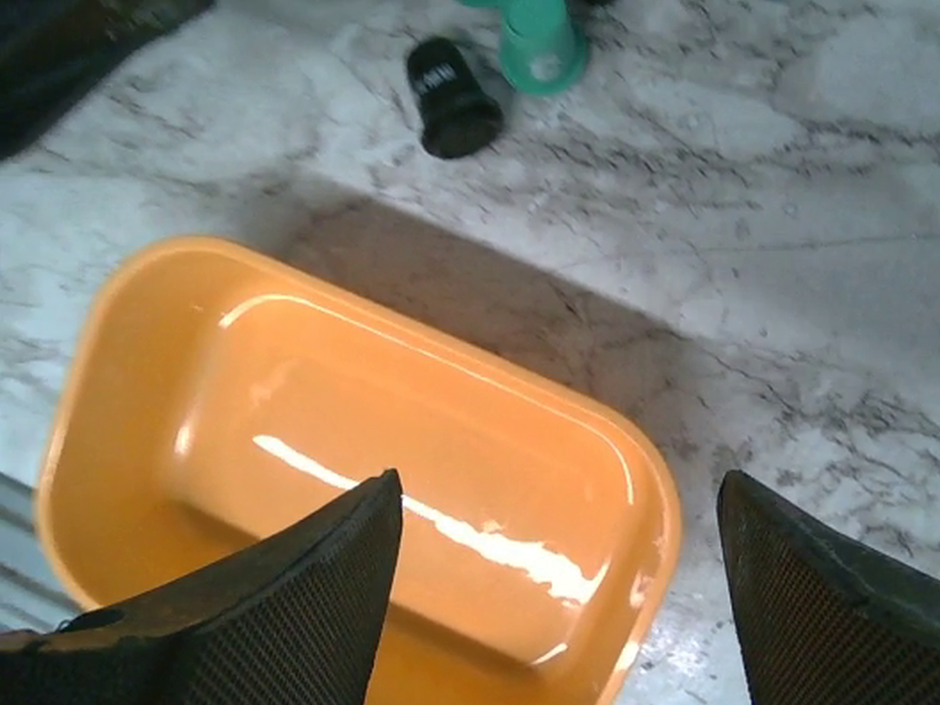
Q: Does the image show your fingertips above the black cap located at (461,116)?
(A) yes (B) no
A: B
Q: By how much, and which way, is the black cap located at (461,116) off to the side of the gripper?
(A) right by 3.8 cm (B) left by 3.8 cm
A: B
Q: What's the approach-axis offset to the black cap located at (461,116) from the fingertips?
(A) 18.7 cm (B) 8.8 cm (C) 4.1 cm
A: A
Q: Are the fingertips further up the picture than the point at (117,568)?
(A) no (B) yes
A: B
